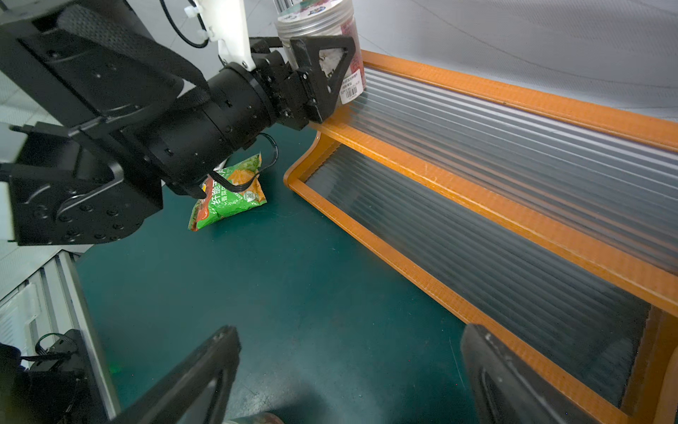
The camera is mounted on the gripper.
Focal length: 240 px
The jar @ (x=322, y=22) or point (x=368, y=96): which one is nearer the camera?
The jar @ (x=322, y=22) is in front.
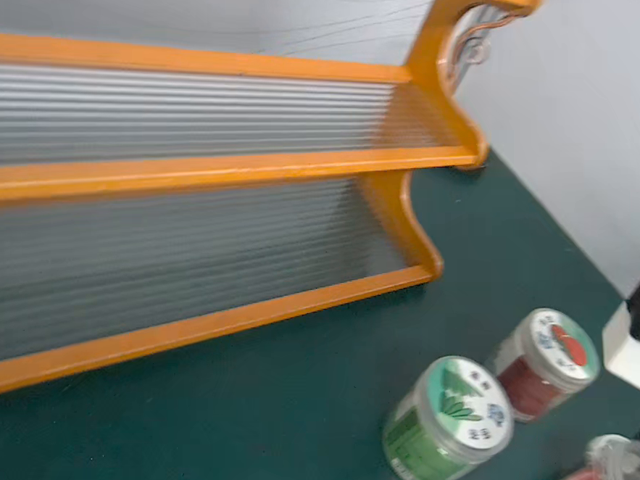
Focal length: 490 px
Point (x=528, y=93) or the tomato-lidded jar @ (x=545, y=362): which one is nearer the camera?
The tomato-lidded jar @ (x=545, y=362) is in front.
